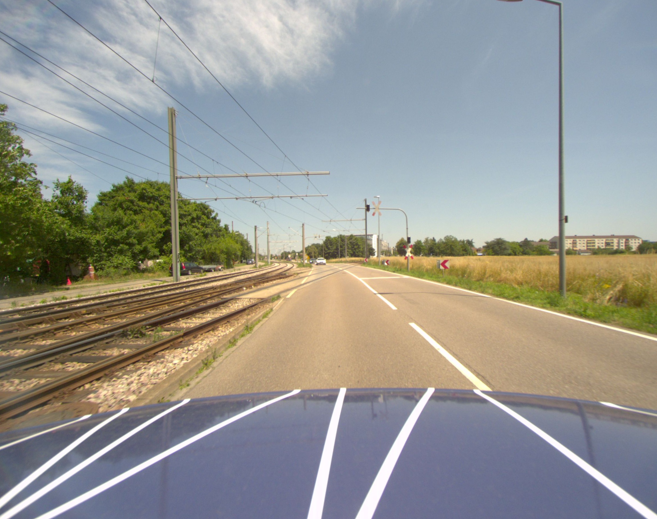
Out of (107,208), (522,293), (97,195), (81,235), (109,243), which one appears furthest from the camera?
(97,195)

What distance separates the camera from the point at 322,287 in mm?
13814

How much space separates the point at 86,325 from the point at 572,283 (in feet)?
46.2

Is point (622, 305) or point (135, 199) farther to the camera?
point (135, 199)

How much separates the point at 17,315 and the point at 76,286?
15.8 m

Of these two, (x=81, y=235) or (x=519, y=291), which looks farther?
(x=81, y=235)

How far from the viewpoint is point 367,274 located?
21.6 meters

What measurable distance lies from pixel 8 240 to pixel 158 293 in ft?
24.3

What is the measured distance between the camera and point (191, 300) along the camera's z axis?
10922mm

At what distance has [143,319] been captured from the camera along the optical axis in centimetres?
831

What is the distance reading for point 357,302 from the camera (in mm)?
8880

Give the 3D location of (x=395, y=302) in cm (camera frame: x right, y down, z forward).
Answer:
(226, 143, 856)

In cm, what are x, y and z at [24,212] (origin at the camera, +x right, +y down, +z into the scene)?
(-1629, -256, 1510)

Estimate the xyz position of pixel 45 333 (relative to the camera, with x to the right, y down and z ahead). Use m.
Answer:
(-7.24, 1.89, 7.19)

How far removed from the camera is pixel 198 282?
2000 centimetres

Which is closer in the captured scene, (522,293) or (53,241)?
(522,293)

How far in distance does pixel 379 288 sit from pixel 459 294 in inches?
145

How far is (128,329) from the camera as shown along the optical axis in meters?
6.64

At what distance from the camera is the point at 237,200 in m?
18.8

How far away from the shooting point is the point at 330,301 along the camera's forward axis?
9.45 meters

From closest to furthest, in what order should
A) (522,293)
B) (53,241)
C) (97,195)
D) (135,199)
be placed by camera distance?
(522,293)
(53,241)
(135,199)
(97,195)

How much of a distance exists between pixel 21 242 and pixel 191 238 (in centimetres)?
2139

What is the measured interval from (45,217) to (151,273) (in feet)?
39.6
